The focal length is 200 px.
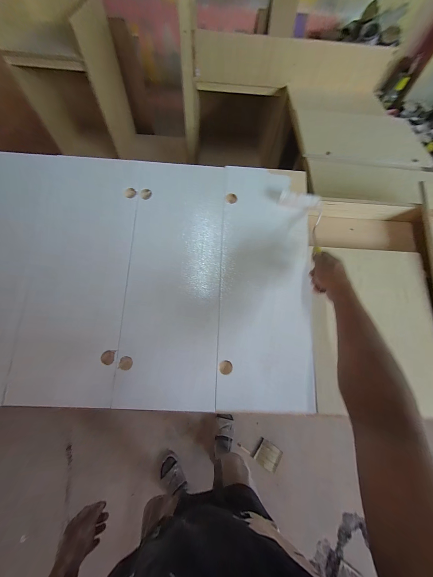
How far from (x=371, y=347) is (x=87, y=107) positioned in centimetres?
263.1

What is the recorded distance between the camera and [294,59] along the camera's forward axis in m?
1.33

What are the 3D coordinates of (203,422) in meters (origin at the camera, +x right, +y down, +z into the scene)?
(-0.074, 0.778, 1.185)

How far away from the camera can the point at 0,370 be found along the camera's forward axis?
48.7 cm

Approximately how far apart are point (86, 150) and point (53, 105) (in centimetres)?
37.2

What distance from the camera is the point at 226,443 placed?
44.45 inches

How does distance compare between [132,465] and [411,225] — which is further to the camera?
[132,465]

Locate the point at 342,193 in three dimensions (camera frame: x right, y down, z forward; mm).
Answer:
(918, -694, 1490)

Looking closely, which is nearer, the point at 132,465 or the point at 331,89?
the point at 132,465

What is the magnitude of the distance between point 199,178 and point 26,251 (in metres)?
0.50

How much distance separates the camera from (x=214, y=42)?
1.26m

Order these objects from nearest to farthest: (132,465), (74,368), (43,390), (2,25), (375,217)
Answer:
(43,390)
(74,368)
(375,217)
(132,465)
(2,25)

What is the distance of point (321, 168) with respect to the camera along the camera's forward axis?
162.9 centimetres

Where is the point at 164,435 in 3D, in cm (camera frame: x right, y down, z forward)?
(-29.5, 83.5, 115.9)

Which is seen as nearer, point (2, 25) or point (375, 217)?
point (375, 217)

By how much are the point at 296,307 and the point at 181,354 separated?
0.32 metres

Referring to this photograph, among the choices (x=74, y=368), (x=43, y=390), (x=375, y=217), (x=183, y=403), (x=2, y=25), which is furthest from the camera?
(x=2, y=25)

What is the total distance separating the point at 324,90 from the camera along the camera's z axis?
1400 mm

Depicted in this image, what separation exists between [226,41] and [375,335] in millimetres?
1872

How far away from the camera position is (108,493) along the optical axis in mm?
987

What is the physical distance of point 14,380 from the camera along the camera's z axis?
492mm

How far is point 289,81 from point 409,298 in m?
1.71

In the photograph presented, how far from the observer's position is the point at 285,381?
19.98 inches
